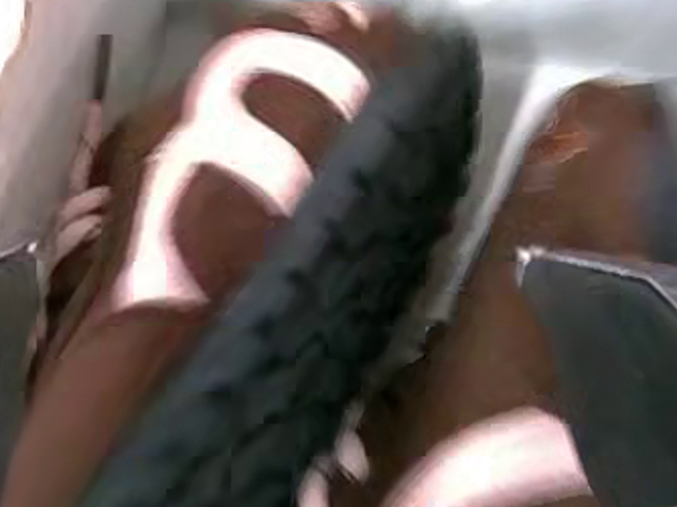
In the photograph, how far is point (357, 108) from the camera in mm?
149

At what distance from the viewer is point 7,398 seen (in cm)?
8.4

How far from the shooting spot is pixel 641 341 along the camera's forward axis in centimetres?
8.0

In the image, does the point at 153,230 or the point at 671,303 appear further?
the point at 153,230

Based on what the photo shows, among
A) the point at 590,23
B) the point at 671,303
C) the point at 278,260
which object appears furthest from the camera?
the point at 590,23

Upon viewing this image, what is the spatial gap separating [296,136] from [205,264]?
0.097 ft

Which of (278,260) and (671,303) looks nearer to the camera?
(671,303)

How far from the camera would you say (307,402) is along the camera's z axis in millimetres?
142

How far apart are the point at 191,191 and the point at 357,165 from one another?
0.030 meters

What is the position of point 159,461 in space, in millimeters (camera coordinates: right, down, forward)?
(-27, 31, 118)

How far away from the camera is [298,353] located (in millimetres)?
138

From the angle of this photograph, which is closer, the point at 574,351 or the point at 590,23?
the point at 574,351

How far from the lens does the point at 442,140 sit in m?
0.161

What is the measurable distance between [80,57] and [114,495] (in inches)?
3.86

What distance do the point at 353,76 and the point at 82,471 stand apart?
8.5cm

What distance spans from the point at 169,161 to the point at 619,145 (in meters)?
0.090

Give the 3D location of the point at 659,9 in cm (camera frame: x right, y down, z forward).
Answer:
(6.5, -5.0, 17.3)

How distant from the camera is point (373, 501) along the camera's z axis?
145 mm

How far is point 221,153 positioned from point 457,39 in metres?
0.057

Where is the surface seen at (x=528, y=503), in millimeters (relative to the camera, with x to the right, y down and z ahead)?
(26, 35, 118)

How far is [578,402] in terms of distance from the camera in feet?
0.311

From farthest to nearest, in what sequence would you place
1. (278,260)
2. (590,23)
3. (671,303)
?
1. (590,23)
2. (278,260)
3. (671,303)

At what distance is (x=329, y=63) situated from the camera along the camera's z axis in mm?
151
